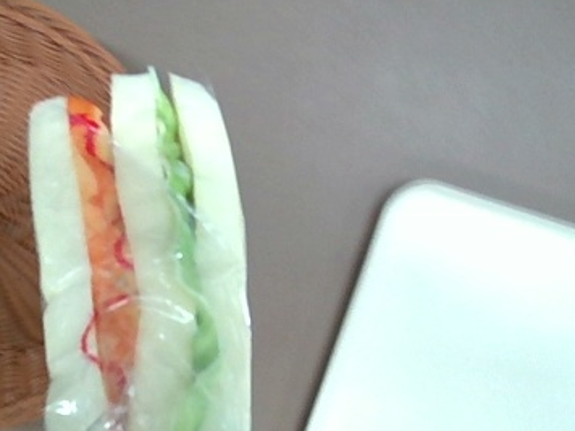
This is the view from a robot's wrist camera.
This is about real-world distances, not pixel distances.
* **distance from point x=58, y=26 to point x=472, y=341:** 15 inches.
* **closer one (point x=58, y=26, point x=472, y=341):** Point x=58, y=26.
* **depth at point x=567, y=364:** 20 inches.
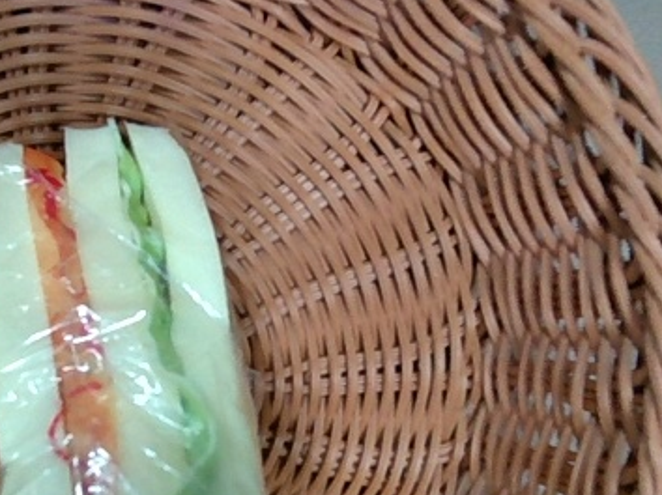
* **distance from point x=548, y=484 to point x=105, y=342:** 5 inches.
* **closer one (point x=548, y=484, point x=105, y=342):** Point x=105, y=342.
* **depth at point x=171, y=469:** 5 inches.
